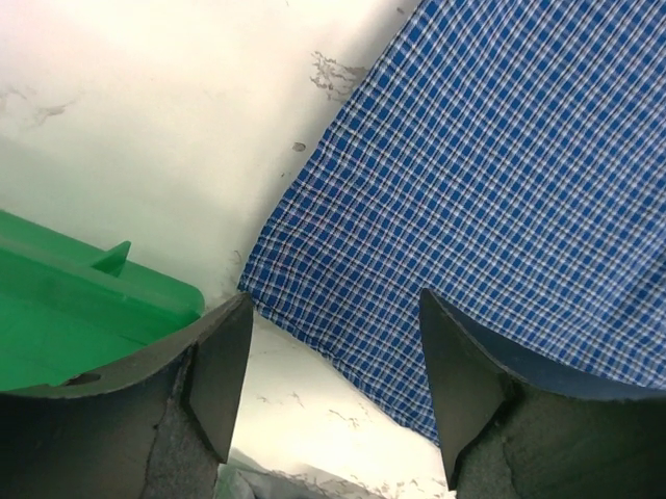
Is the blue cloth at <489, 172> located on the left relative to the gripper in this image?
no
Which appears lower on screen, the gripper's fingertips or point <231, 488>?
point <231, 488>
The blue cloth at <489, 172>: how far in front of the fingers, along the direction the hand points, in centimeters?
5.9
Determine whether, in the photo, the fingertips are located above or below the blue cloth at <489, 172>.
below
